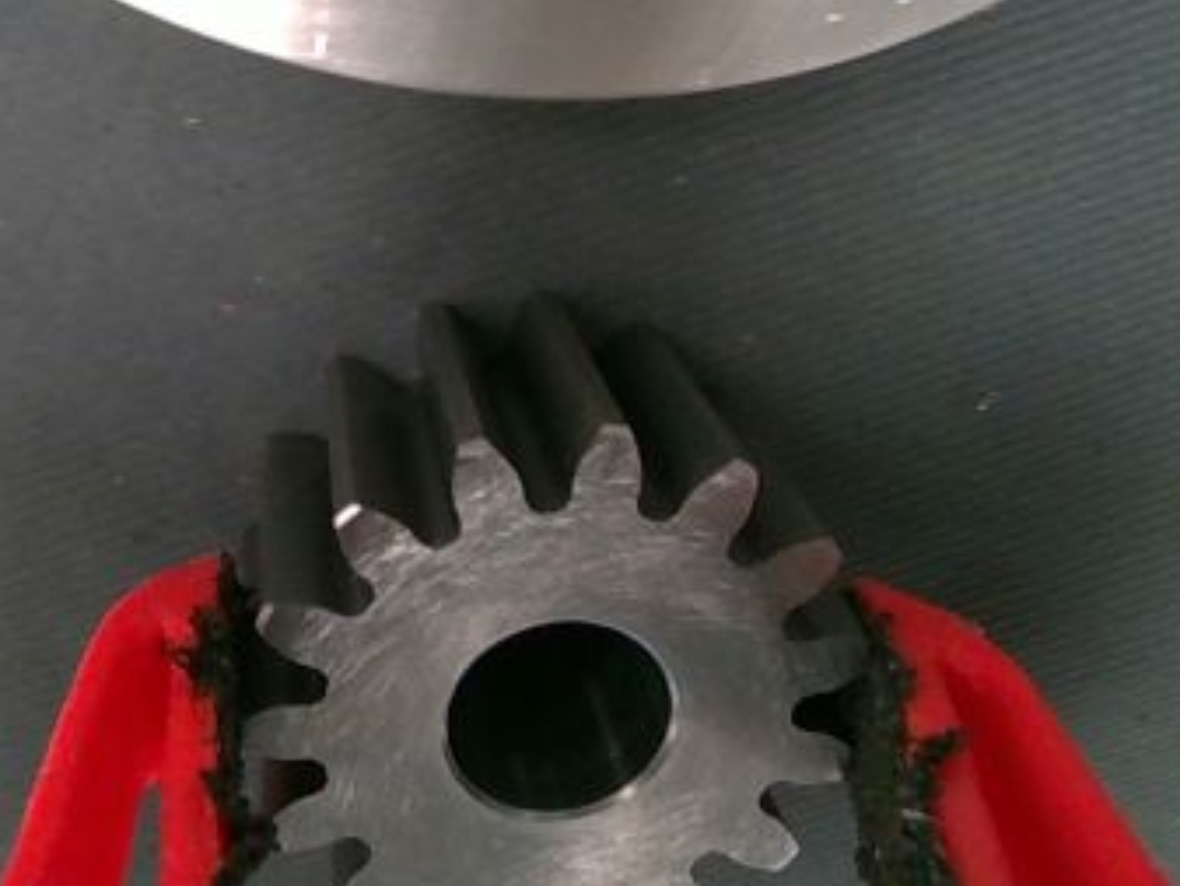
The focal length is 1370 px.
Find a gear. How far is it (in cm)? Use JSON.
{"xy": [537, 593], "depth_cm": 8.3}
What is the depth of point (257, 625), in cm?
8.3
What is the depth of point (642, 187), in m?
0.104
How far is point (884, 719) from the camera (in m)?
0.084
